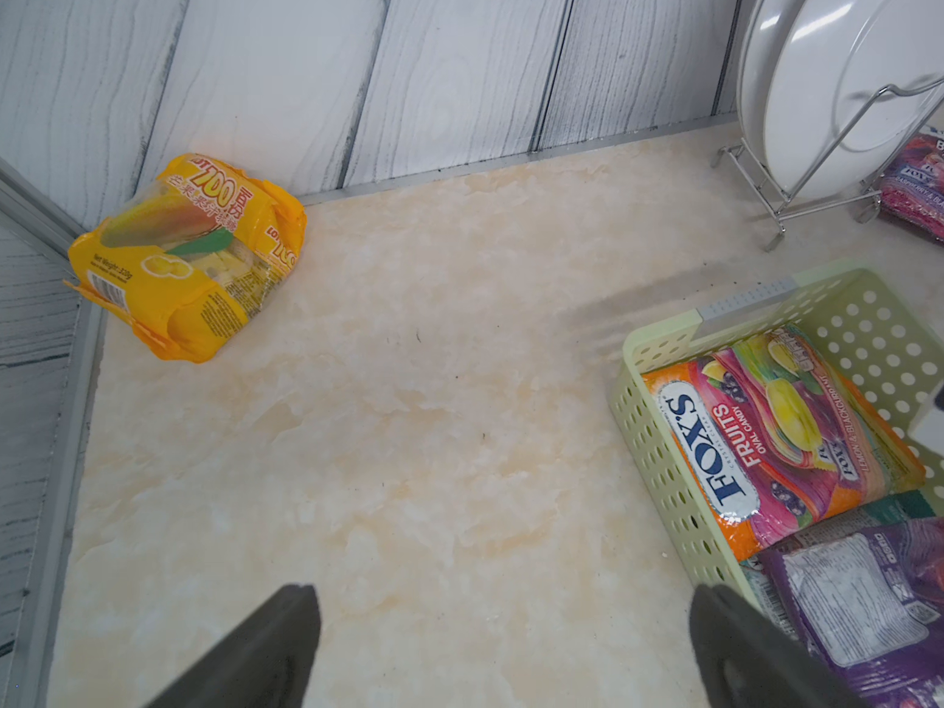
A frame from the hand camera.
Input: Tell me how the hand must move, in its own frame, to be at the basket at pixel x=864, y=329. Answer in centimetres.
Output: 28.4 centimetres right, 2.9 centimetres down and 22.6 centimetres forward
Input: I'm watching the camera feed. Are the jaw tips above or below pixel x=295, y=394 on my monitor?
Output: below
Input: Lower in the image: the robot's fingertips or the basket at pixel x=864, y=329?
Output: the robot's fingertips
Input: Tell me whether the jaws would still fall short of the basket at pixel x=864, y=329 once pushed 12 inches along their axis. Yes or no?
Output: no
